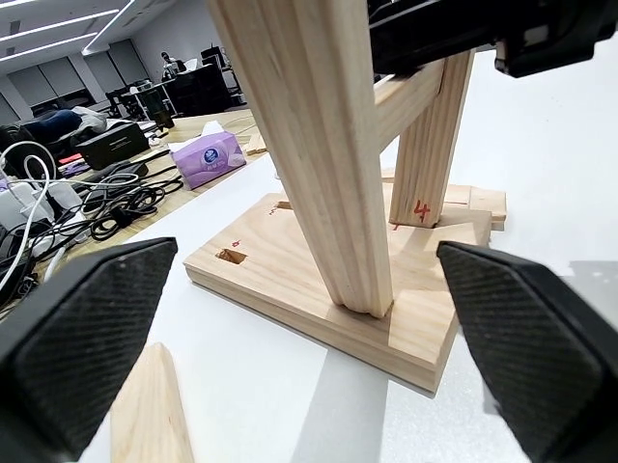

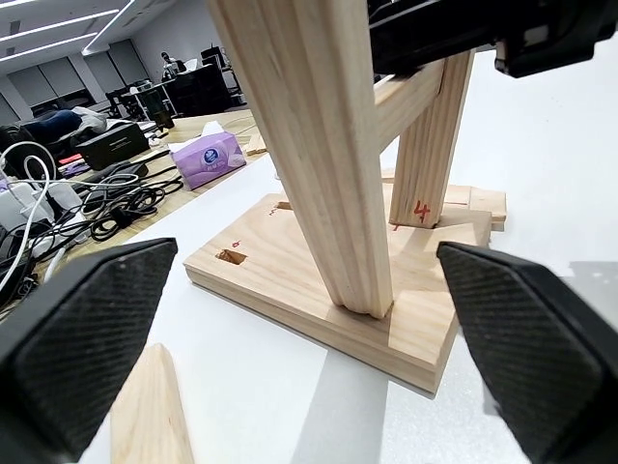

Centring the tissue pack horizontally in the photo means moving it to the right.
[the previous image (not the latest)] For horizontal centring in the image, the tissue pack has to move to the right.
